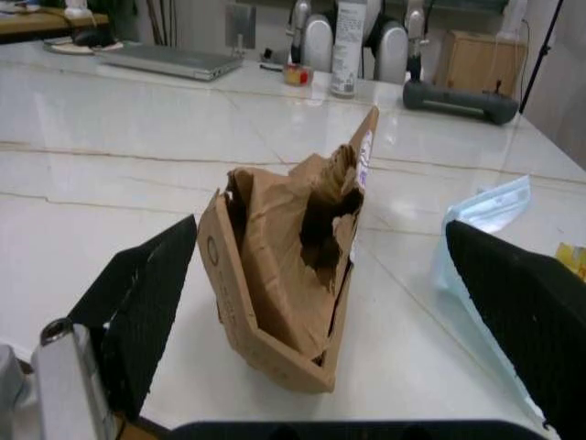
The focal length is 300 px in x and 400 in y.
Between the spot at (296, 329) and the spot at (59, 266), the one that lies farther from the camera is the spot at (59, 266).
Between the spot at (546, 238) and the cardboard at (284, 274), the one that lies farther from the camera is the spot at (546, 238).
From the look of it, the spot at (286, 191) is 16.6 centimetres from the camera.
The distance from the camera to the spot at (165, 414) is 16.7 centimetres.
The spot at (19, 317) is at a depth of 20.5 centimetres.
The spot at (488, 38) has a depth from the camera of 169.3 centimetres.
